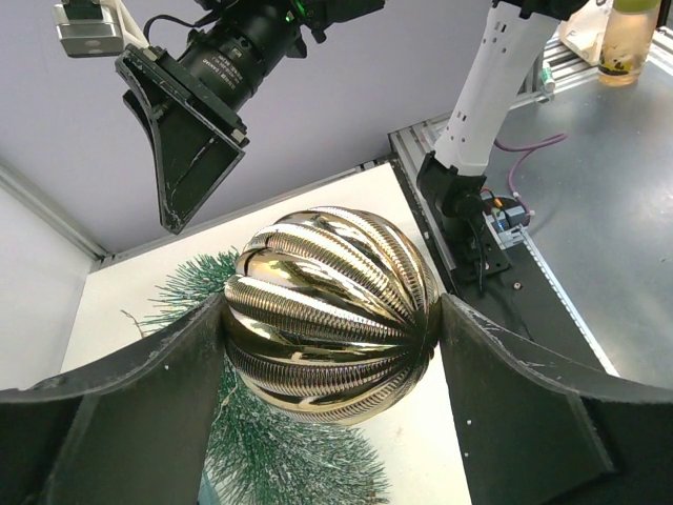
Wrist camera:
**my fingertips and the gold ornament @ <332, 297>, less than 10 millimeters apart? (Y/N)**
N

